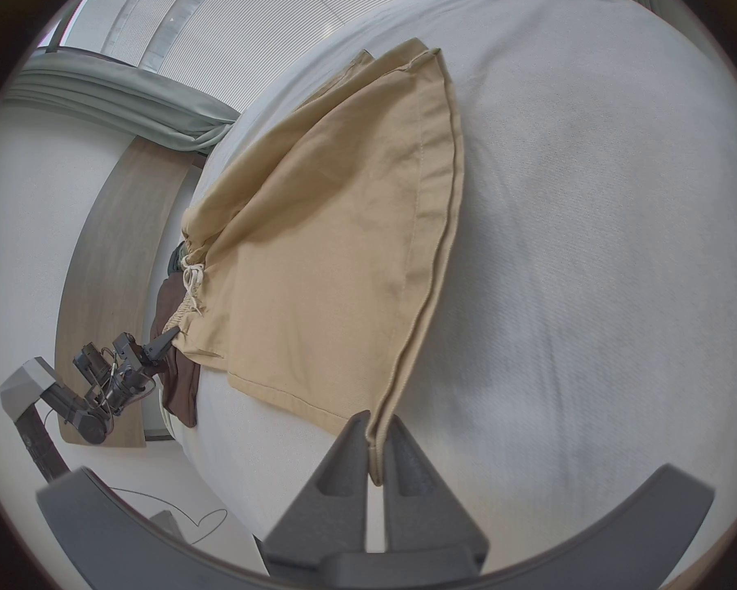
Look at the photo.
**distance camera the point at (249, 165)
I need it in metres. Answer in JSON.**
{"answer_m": 0.174}

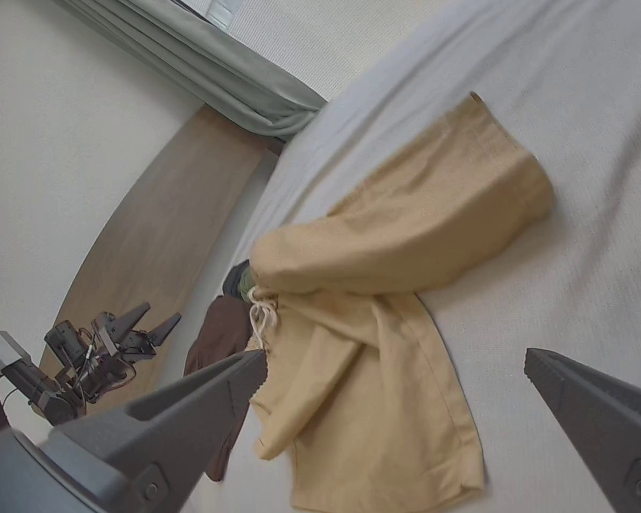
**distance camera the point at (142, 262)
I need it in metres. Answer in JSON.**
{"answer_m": 0.975}

